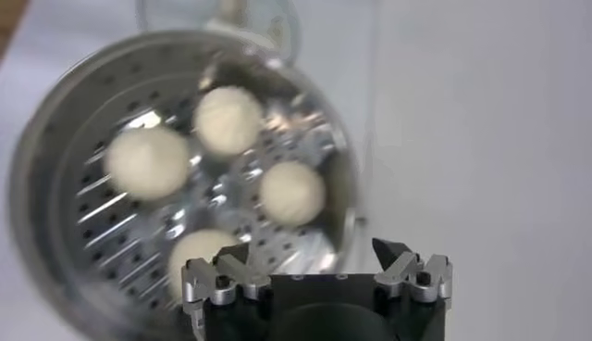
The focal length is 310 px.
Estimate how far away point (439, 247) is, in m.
0.420
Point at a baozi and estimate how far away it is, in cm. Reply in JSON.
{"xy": [291, 192], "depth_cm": 32.4}
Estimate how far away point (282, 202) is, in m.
0.324
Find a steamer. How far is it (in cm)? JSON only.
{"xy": [58, 119], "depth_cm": 25.7}
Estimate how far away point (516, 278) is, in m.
0.321
